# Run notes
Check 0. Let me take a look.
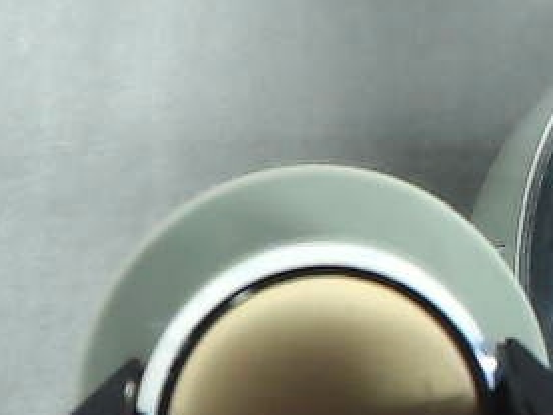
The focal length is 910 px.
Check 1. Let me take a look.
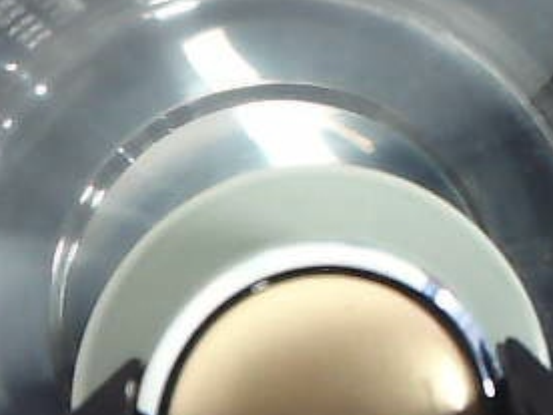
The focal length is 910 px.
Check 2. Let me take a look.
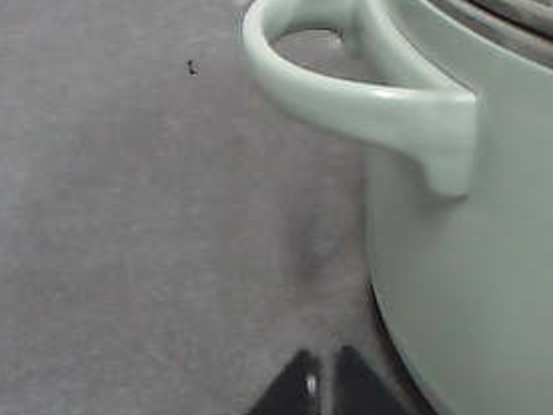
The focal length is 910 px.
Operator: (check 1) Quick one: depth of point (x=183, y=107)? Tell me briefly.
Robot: Around 0.268 meters.
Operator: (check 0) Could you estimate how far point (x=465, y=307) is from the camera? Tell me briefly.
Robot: Around 0.111 meters.
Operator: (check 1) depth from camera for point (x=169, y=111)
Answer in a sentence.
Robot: That's 0.269 meters.
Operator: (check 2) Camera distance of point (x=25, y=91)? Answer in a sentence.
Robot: I'd say 0.465 meters.
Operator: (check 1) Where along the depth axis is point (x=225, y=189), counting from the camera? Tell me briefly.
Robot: 0.149 meters.
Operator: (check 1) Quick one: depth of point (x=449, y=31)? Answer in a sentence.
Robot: I'd estimate 0.251 meters.
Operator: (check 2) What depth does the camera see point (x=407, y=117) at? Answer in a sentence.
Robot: That's 0.181 meters.
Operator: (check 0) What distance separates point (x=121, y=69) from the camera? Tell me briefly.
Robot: 0.444 meters or so.
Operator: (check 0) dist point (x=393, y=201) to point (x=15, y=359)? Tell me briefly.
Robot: 0.335 meters or so.
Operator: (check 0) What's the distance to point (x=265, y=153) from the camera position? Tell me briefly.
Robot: Roughly 0.428 meters.
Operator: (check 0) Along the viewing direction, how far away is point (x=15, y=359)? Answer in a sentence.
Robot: I'd say 0.424 meters.
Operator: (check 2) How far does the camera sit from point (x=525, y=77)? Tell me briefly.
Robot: Looks like 0.165 meters.
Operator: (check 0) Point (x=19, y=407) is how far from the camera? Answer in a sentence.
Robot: The camera is 0.419 meters from point (x=19, y=407).
